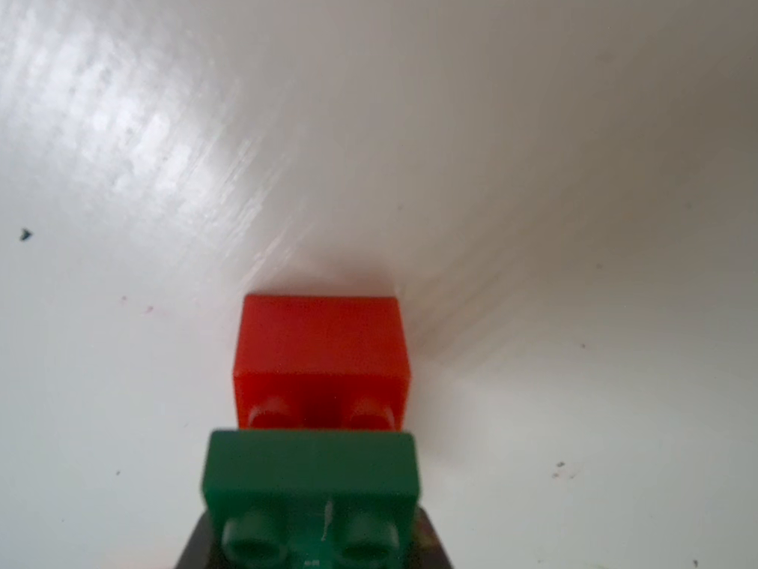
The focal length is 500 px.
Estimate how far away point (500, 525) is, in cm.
16.3
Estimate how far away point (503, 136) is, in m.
0.089
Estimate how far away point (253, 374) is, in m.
0.087
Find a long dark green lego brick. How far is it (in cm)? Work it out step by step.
Location: (309, 498)
Opposite edges: (221, 542), (407, 545)
Size in the image = √((407 - 221)² + (545 - 542)²) = 186 px
Actual size ≈ 2.8 cm
Distance = focal length · actual size / size in the image = 500 · 2.8 / 186 = 7.5 cm
